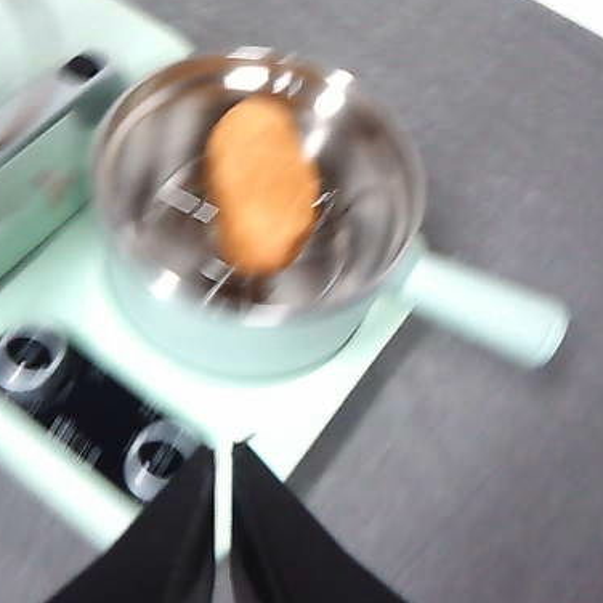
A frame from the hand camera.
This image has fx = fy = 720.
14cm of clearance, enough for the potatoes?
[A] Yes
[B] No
[A]
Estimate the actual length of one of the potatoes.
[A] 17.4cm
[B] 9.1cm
[B]
